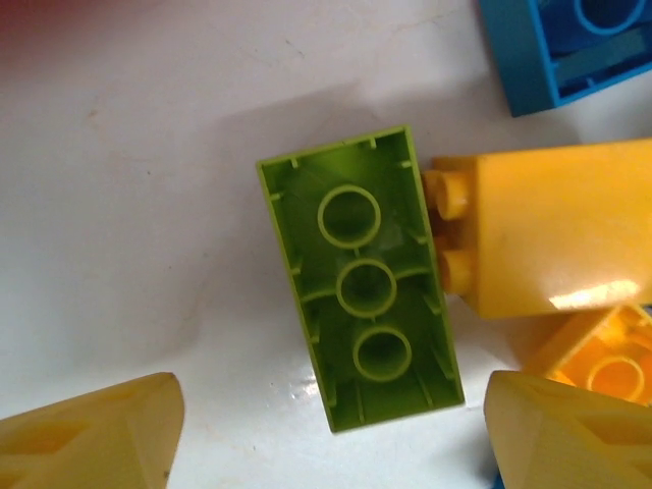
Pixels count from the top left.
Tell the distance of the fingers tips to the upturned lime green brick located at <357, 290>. 25 millimetres
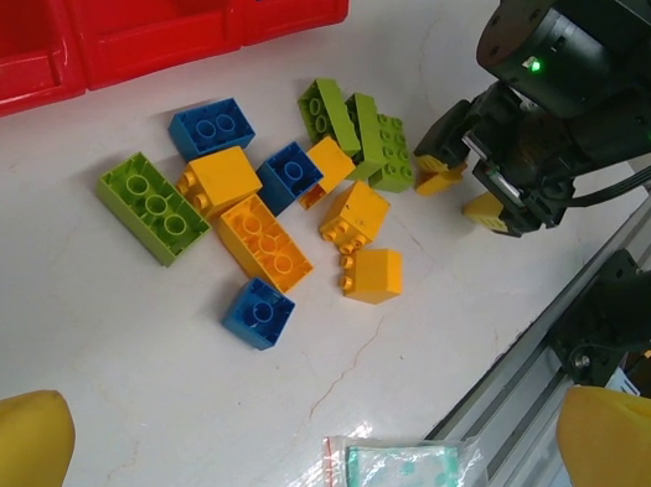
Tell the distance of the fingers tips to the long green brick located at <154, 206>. 227 millimetres
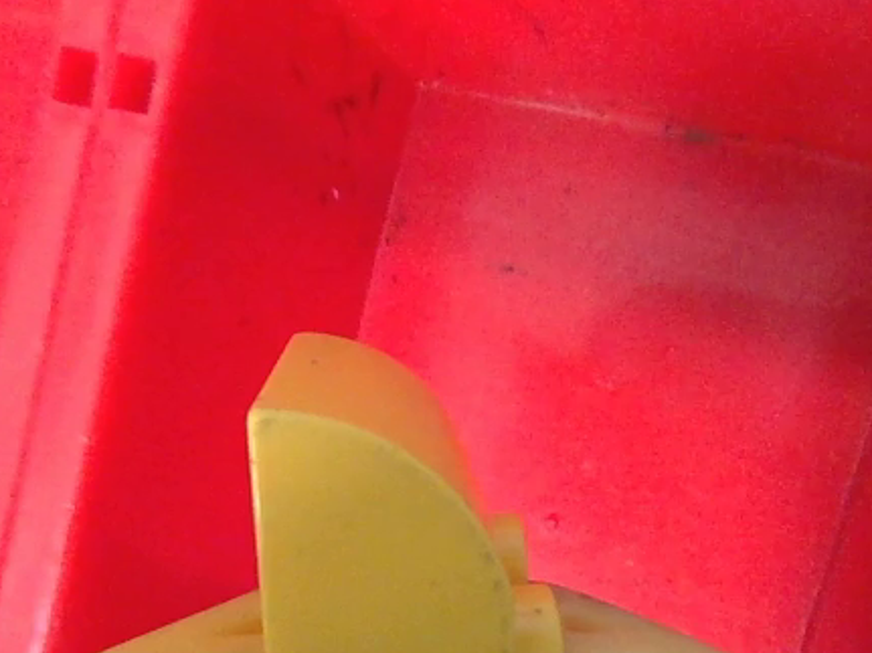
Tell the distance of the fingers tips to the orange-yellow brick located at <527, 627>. 30 millimetres
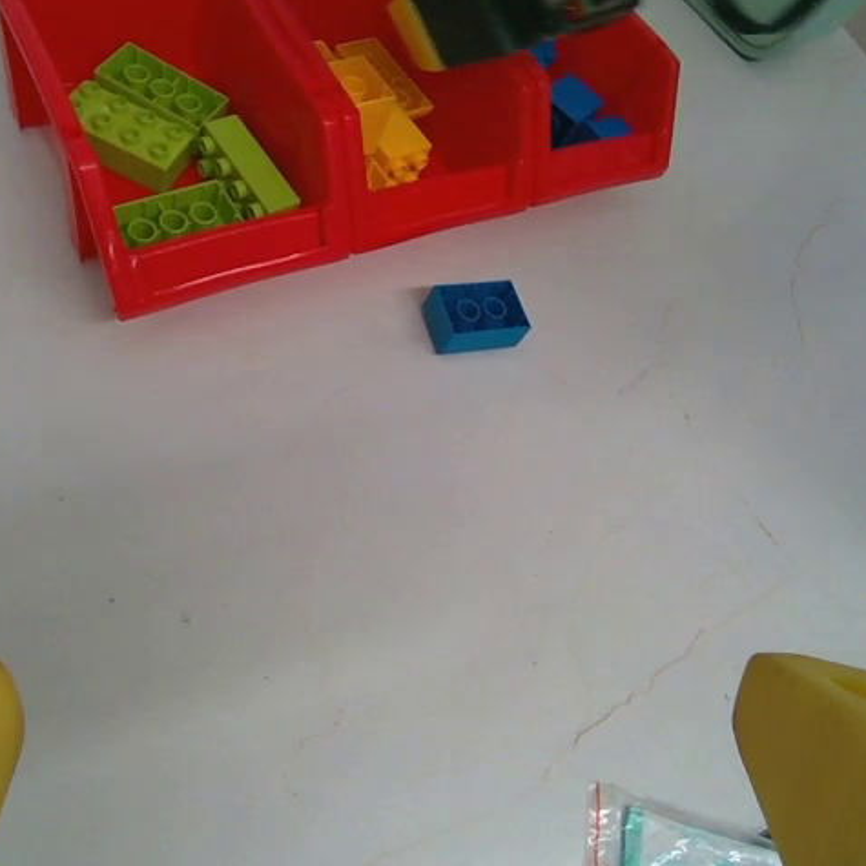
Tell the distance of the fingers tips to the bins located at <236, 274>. 263 millimetres
